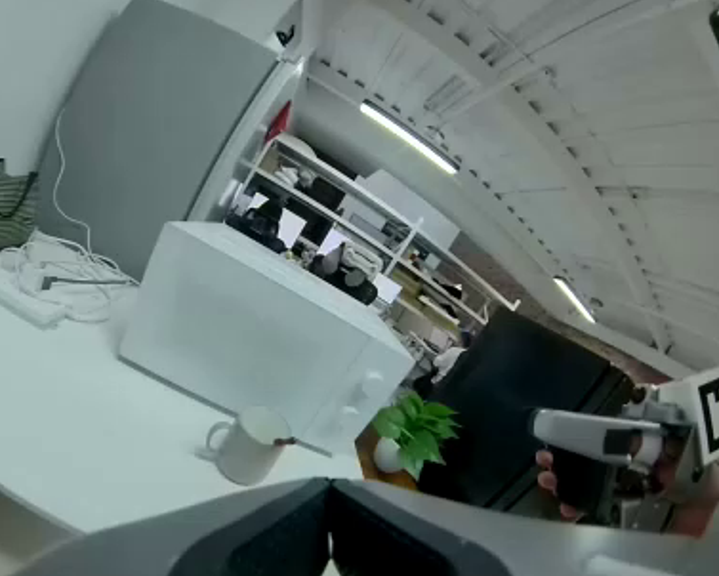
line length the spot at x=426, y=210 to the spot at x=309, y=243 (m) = 2.27
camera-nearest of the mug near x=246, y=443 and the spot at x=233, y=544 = spot at x=233, y=544
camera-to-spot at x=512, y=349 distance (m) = 0.64
